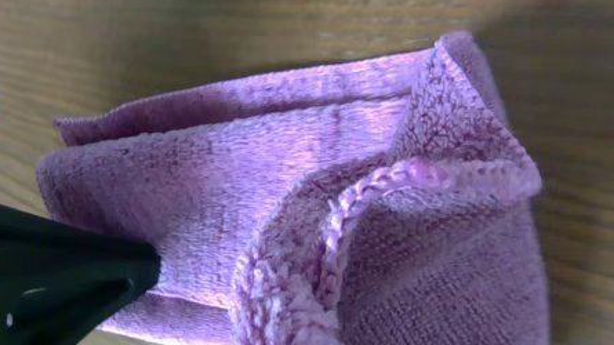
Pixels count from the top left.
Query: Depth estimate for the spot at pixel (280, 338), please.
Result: Relative to the camera, the spot at pixel (280, 338) sits at a depth of 78 millimeters.
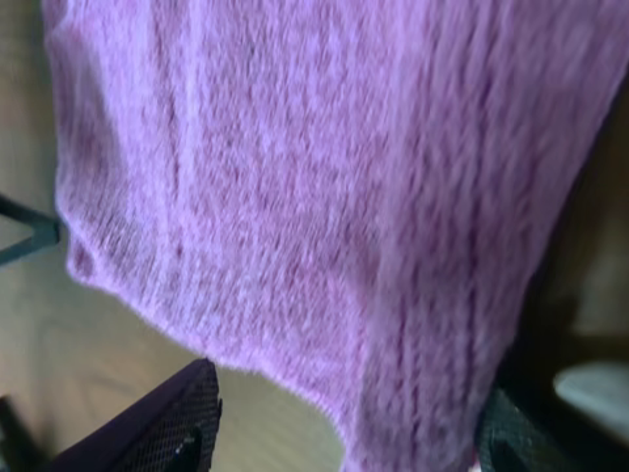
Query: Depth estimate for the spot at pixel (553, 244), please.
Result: Relative to the camera, the spot at pixel (553, 244) sits at a depth of 79 millimeters.
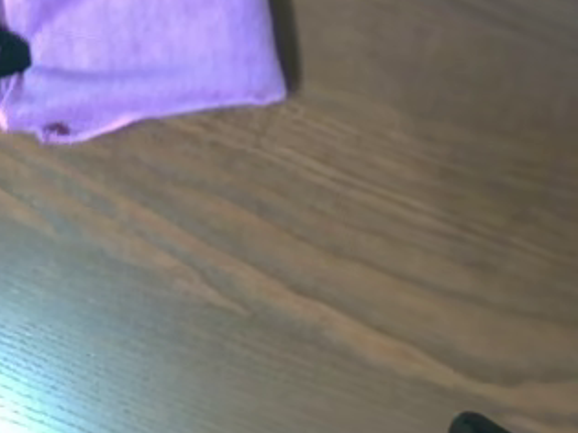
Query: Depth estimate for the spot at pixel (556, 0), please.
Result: Relative to the camera, the spot at pixel (556, 0) sits at a depth of 339 millimeters.
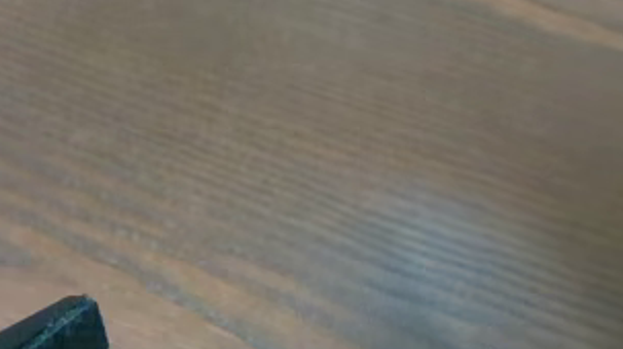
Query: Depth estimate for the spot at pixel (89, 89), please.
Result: Relative to the camera, the spot at pixel (89, 89) sits at a depth of 277 millimeters.
